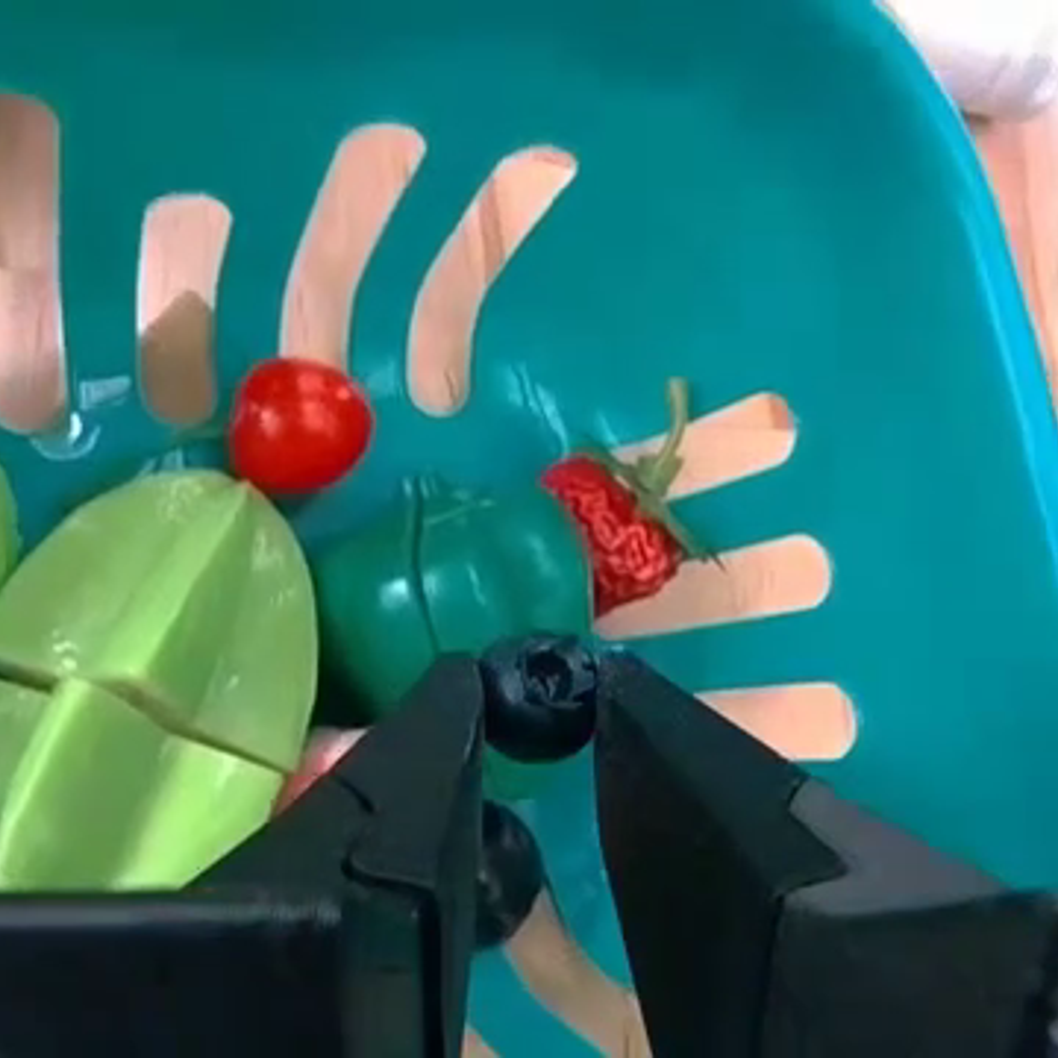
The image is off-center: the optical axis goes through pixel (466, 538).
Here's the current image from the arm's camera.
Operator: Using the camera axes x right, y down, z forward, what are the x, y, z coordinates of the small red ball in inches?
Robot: [-1.1, -0.8, 6.5]
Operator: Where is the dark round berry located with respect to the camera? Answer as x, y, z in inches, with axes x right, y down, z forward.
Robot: [0.3, 0.6, 4.1]
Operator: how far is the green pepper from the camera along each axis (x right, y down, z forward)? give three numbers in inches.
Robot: [-0.2, 0.3, 5.9]
